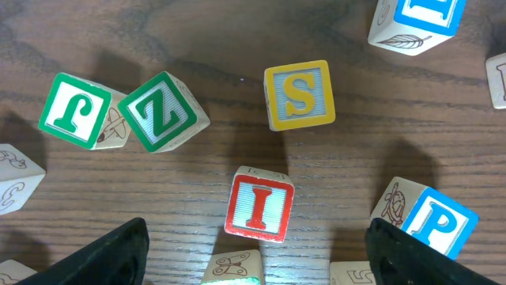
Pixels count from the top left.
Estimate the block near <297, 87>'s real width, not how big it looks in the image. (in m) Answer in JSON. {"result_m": 0.031}
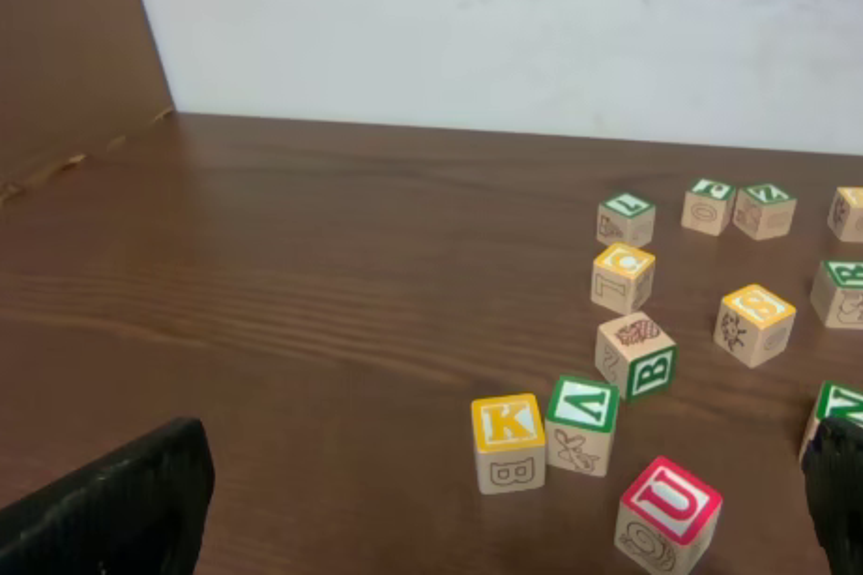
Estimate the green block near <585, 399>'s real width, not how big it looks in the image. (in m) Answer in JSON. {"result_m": 0.030}
